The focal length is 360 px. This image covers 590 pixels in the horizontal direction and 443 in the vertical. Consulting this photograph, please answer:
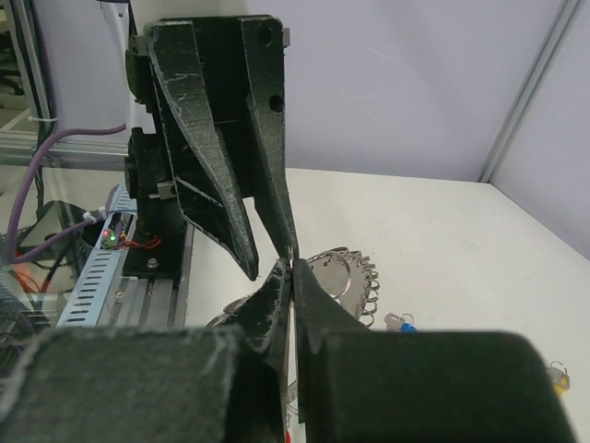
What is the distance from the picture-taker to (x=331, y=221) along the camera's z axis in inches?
24.38

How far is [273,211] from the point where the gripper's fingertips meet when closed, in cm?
3.1

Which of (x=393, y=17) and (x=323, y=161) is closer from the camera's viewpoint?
(x=393, y=17)

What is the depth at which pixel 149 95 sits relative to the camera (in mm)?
191

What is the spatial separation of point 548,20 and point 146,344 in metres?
0.989

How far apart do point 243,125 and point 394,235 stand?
475 mm

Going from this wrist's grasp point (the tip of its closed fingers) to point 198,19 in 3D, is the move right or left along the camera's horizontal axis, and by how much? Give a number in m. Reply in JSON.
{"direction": "left", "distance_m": 0.043}

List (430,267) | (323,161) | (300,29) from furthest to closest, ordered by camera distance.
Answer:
(323,161) → (300,29) → (430,267)

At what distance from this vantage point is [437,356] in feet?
0.107

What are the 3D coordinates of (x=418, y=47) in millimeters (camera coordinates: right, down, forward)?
(251, -361, 728)

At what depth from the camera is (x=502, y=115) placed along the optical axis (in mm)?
848

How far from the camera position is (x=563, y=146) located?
2.377ft

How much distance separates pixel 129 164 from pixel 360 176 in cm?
50.9

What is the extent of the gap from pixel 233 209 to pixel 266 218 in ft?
0.083

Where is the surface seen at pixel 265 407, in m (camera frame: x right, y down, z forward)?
(-0.005, 0.029, 0.056)

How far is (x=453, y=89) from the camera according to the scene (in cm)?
79.0

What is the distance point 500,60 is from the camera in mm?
771

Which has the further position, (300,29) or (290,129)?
(290,129)

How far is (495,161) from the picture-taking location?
892mm

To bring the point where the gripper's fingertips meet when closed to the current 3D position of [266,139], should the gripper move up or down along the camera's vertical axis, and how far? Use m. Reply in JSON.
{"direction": "up", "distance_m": 0.058}

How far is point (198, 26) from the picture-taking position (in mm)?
163

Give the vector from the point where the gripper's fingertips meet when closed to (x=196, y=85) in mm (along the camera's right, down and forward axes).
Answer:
(-44, -81, 14)

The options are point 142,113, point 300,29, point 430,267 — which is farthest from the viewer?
point 300,29

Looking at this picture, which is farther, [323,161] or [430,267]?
[323,161]

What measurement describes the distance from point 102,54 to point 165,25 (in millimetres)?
615

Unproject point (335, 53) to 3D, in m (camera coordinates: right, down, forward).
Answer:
(0.077, -0.338, 0.711)

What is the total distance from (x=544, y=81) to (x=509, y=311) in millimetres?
569
